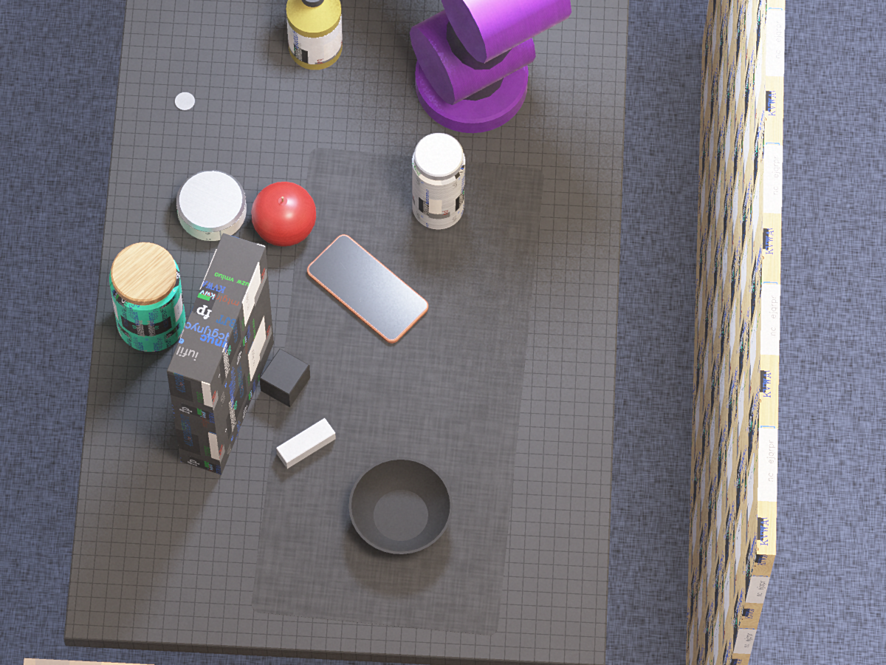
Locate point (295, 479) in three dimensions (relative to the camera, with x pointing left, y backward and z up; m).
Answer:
(0.177, -4.485, -0.177)

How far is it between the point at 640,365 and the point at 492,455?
99.7 centimetres

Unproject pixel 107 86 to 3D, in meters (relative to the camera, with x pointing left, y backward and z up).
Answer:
(0.506, -5.643, 0.370)

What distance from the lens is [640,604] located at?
17.438 ft

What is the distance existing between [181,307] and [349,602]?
0.412 meters

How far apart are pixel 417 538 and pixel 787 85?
1.460 m

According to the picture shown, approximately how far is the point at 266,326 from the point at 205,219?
0.189 metres

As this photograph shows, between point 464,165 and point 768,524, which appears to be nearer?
point 768,524

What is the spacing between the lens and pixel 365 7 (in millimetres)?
4746

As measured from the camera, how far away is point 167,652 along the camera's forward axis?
17.327 ft

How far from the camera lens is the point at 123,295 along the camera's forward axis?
14.503 ft

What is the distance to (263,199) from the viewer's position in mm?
4561

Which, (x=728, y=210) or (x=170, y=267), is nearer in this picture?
(x=170, y=267)

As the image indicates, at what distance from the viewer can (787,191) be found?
18.308 ft

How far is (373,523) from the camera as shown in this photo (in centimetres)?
445.7

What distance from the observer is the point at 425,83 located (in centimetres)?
466.3

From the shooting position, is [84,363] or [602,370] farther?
[84,363]
